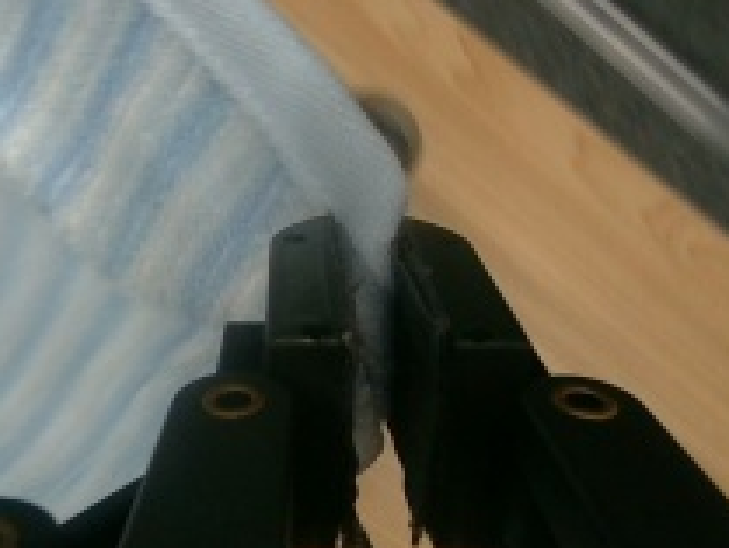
Is pixel x=430, y=19 farther from the camera than pixel x=500, y=396, or is it the other way around?

Pixel x=430, y=19.

Is pixel x=591, y=75 farther from the camera than pixel x=538, y=294, or is it the other way around?

Pixel x=591, y=75.

Is pixel x=514, y=410 farther from the camera than pixel x=12, y=294, or is it the other way around?

Pixel x=12, y=294.

